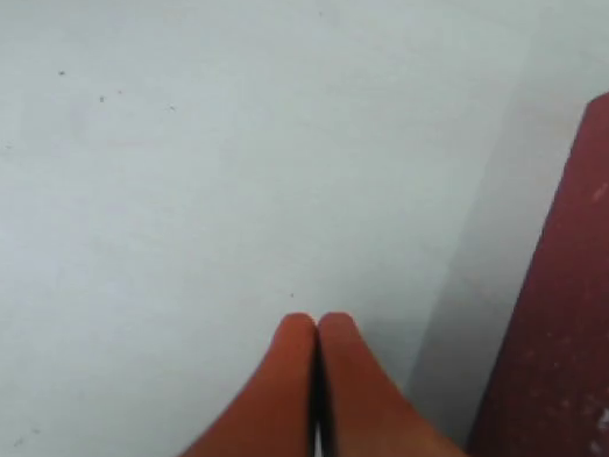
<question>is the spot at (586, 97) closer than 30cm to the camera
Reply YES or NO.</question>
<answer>YES</answer>
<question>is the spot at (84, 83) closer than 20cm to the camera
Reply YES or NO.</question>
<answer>YES</answer>
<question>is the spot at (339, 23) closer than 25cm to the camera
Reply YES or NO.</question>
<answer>YES</answer>
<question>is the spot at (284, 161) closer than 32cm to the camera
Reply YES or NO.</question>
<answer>YES</answer>
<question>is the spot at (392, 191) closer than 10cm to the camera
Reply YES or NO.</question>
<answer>NO</answer>
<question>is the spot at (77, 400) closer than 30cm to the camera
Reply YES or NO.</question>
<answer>YES</answer>
